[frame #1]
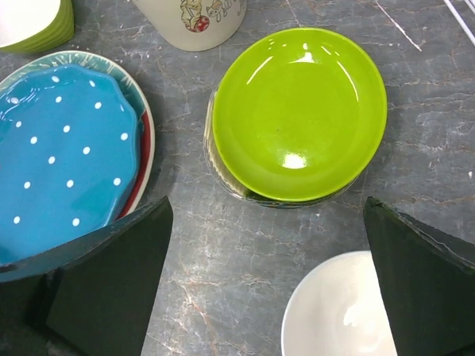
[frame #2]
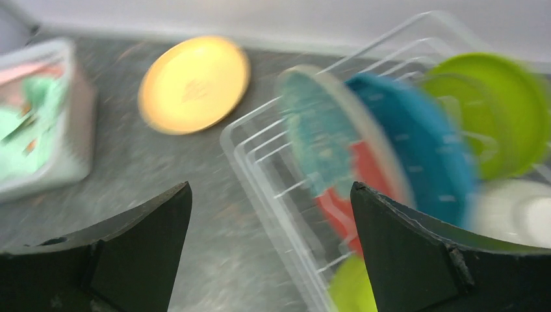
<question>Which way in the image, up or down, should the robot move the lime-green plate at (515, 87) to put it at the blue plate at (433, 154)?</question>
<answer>down</answer>
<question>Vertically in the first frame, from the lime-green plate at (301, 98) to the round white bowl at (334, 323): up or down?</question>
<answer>down</answer>
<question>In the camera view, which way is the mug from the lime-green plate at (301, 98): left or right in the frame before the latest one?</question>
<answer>left</answer>
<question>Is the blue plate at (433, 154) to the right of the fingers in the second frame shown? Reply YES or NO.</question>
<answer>YES</answer>
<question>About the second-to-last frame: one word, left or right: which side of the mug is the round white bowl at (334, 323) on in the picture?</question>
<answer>right</answer>
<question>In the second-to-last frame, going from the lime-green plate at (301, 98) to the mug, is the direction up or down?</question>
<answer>up</answer>
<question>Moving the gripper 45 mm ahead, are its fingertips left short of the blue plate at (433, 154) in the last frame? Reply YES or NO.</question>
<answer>YES</answer>
